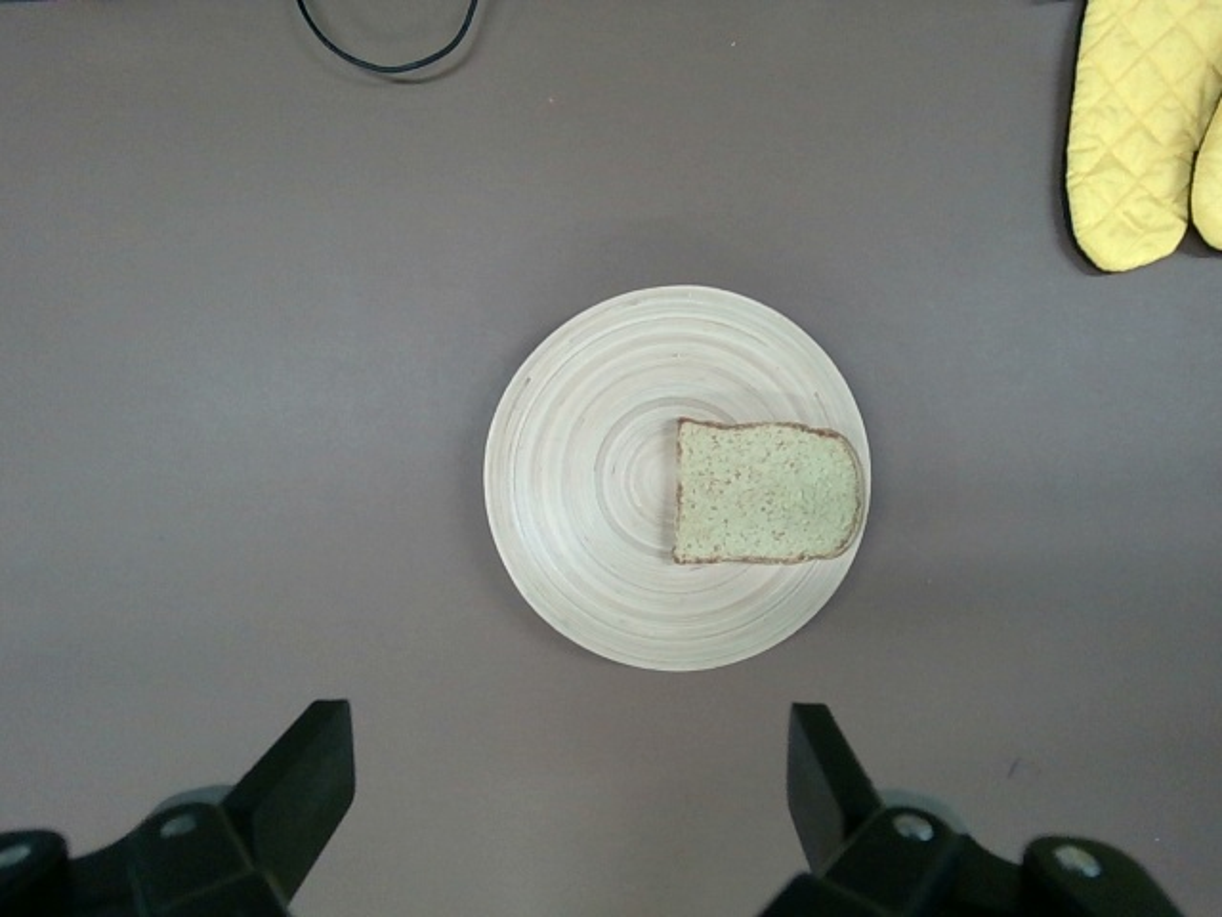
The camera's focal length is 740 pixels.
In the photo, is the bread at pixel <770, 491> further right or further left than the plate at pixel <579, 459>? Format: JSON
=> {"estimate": "right"}
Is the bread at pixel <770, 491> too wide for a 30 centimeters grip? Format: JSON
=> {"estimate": false}
